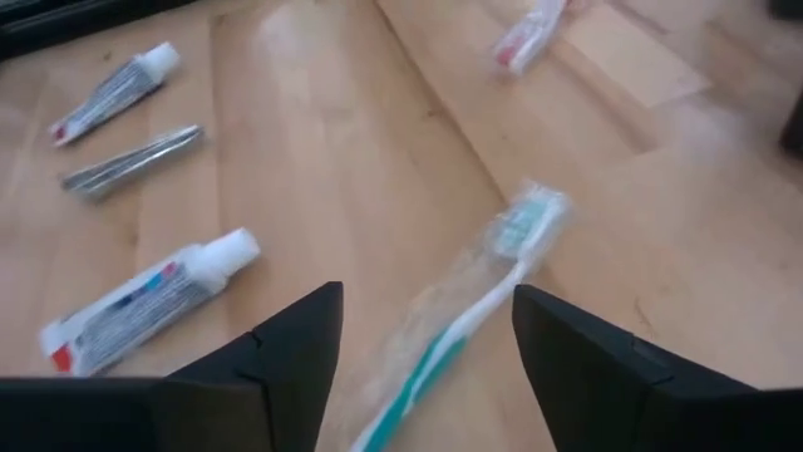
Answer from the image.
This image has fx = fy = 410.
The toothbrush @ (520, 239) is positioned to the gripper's right.
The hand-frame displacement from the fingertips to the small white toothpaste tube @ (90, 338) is 14.2 centimeters left, 4.9 centimeters down and 5.0 centimeters forward.
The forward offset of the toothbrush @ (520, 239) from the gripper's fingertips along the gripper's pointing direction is 5.6 centimeters.
